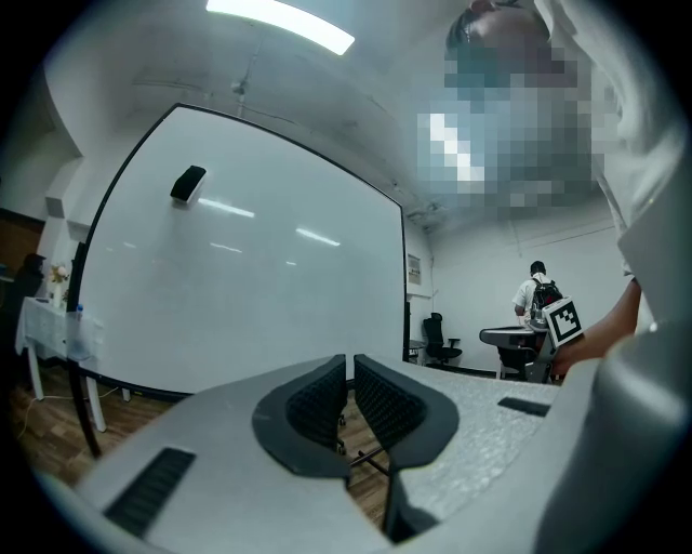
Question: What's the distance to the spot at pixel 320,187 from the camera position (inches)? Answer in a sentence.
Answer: The distance between the lens and the spot at pixel 320,187 is 23.3 in.

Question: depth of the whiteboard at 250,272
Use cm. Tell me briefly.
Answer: The whiteboard at 250,272 is at a depth of 40.7 cm.

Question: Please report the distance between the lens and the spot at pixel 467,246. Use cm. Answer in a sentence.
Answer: The spot at pixel 467,246 appears at a camera distance of 289.9 cm.

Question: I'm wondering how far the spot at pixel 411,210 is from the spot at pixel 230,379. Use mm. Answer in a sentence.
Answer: The distance separating the spot at pixel 230,379 and the spot at pixel 411,210 is roughly 3490 mm.

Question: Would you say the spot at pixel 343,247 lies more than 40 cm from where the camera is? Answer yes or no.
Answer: yes

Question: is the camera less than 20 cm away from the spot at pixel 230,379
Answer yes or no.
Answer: no

